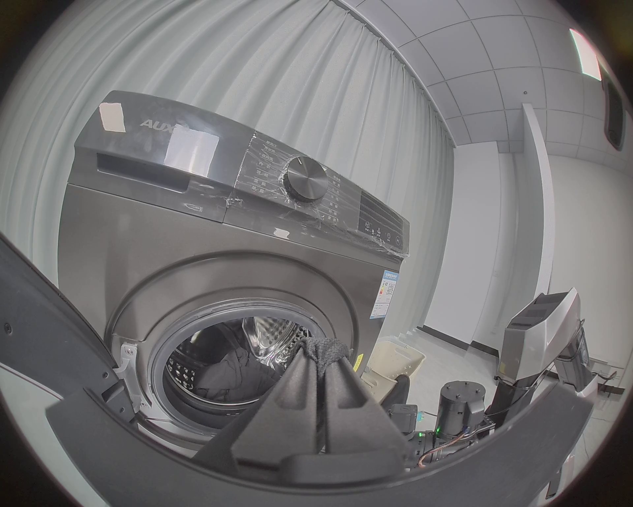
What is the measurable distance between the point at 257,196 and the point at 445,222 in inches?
100.16

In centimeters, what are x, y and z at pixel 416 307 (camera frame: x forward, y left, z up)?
(173.6, -114.1, -61.9)

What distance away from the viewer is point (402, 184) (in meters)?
1.214

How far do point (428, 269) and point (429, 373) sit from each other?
1.118 metres

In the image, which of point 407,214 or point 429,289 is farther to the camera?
point 429,289

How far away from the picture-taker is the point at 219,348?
47.9 centimetres

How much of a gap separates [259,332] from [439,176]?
242.1 cm

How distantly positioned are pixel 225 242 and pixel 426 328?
2.594 m

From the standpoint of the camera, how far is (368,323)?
13.96 inches

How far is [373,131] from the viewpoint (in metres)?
1.005

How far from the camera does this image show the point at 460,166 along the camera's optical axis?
2.022 meters

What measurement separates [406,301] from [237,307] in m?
1.727

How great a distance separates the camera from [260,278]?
22.5cm

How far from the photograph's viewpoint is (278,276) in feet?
0.777

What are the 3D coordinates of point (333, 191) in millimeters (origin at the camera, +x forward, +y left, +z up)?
(248, -25, 92)

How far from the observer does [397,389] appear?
47.1cm

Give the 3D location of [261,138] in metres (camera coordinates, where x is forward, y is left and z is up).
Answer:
(0.185, 0.069, 0.144)

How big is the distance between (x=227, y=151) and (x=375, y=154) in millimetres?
1154

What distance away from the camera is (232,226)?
0.183 m

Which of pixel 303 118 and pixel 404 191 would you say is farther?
pixel 404 191

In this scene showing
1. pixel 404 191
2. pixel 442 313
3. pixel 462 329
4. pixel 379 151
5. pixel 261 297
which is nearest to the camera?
pixel 261 297

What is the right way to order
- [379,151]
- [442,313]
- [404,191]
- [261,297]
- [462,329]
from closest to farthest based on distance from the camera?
[261,297], [379,151], [404,191], [462,329], [442,313]
